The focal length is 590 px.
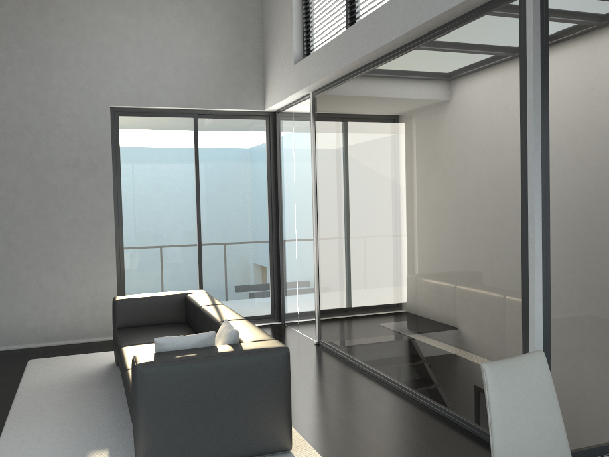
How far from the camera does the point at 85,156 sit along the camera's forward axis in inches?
264

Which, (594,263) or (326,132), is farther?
(326,132)

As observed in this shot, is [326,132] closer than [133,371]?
No

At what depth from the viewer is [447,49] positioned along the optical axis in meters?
3.99

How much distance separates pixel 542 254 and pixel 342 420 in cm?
181

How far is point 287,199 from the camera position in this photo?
725 cm

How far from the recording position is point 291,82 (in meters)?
6.47

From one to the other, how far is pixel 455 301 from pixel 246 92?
434 cm

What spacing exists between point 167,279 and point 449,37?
4.56 metres

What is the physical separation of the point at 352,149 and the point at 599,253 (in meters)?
2.50

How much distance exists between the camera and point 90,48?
670cm

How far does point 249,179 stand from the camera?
7.52 meters

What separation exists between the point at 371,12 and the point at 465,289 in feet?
8.28

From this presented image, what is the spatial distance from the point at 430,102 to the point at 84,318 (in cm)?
467

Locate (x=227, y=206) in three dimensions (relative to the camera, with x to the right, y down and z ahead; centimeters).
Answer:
(-97, -27, 743)

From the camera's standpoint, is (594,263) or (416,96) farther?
(416,96)

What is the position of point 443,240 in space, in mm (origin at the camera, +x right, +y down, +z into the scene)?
(962, 81, 4115)

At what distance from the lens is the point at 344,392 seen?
15.7 feet

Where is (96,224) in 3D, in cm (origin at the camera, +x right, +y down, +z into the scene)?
(-238, -4, 678)

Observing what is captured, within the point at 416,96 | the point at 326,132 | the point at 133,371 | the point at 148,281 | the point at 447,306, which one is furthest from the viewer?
the point at 148,281

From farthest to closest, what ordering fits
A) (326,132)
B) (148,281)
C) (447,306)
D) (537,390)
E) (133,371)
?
(148,281)
(326,132)
(447,306)
(133,371)
(537,390)

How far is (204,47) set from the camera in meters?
7.15

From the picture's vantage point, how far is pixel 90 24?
669 centimetres
